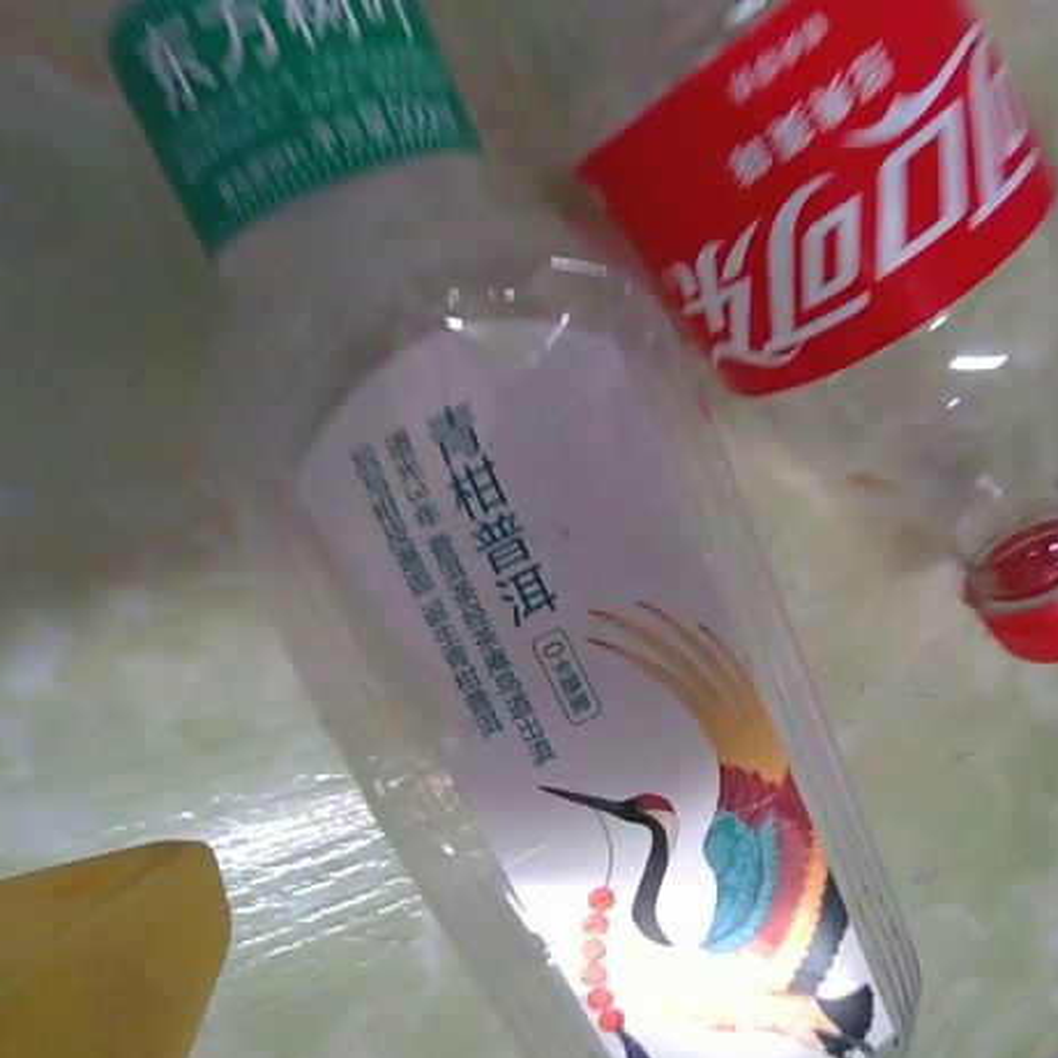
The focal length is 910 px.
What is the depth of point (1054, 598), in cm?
17.6
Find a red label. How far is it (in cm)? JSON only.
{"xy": [837, 174], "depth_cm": 12.4}
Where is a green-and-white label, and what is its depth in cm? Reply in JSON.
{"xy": [263, 102], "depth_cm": 10.4}
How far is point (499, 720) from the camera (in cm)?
11.7
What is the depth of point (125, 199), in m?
0.14
